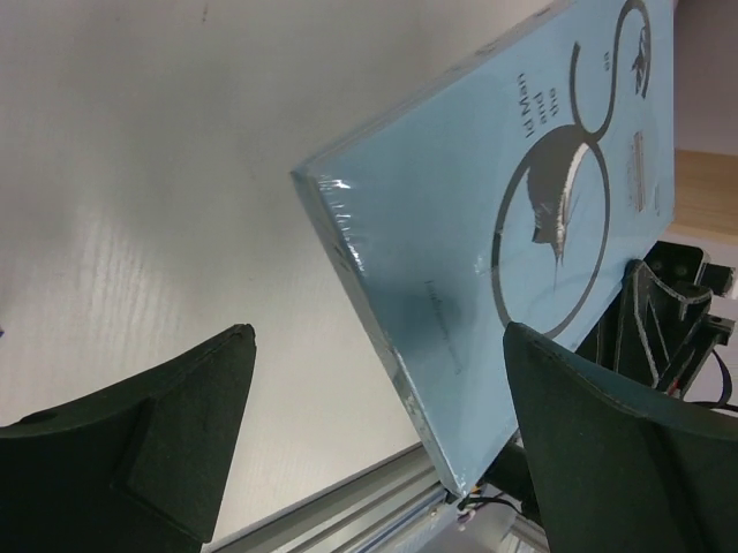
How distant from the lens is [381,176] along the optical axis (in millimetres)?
114

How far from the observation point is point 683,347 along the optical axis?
28.1 cm

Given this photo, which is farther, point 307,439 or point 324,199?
point 307,439

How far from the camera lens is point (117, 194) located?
16.8 centimetres

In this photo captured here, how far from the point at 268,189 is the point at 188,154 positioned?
44 mm

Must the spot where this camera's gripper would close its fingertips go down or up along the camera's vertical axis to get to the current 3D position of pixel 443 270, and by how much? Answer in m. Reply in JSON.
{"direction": "up", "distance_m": 0.021}

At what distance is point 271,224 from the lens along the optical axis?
0.228m

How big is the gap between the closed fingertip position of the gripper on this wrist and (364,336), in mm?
173

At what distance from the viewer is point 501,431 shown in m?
0.176

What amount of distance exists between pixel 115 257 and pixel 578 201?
187 mm

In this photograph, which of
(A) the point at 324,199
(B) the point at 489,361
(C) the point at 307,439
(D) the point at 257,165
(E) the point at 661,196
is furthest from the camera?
(C) the point at 307,439

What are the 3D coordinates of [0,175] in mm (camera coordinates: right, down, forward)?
(-119, -32, 141)

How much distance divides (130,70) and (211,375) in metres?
0.119

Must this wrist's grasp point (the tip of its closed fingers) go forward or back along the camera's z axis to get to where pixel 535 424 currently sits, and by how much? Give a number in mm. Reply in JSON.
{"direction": "back", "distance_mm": 32}

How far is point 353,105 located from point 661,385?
0.239 metres

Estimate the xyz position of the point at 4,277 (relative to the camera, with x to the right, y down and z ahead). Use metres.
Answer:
(-0.124, 0.000, 0.149)

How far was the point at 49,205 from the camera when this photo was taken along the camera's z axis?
0.153 meters

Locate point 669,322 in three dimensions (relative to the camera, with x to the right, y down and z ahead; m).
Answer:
(0.188, 0.029, 0.285)

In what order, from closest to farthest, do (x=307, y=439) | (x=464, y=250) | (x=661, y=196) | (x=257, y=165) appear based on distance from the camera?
1. (x=464, y=250)
2. (x=257, y=165)
3. (x=661, y=196)
4. (x=307, y=439)

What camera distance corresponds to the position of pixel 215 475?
0.377ft

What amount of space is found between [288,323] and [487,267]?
0.142 meters

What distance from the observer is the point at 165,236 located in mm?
188

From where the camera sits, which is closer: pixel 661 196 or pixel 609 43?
pixel 609 43

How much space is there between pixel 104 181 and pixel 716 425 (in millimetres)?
188

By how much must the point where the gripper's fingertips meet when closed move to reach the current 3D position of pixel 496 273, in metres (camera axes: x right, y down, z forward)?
(0.041, -0.020, 0.005)

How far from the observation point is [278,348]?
0.846 feet

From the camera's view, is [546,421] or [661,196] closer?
[546,421]
